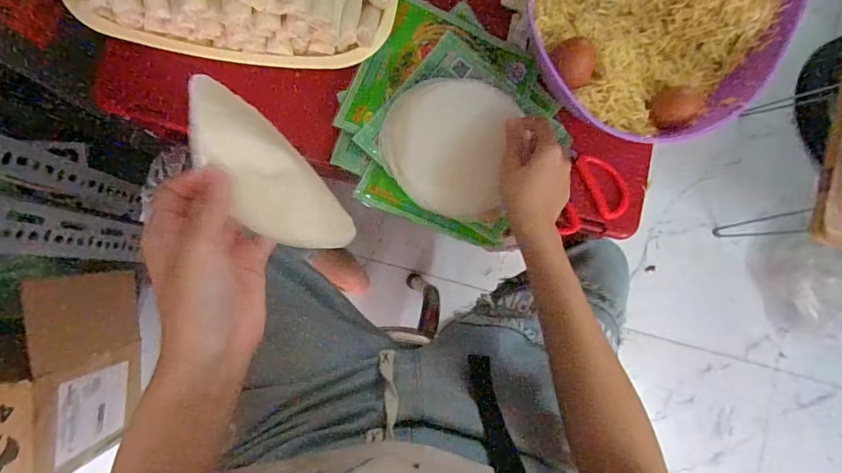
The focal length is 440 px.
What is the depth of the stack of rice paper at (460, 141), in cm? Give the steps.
Edges: (384, 116), (523, 116)
True size ≈ 15.1 cm
Apparent size = 523 - 384 = 139 px
Depth = focal length × true size / apparent size = 440 × 15.1 / 139 = 47.8 cm
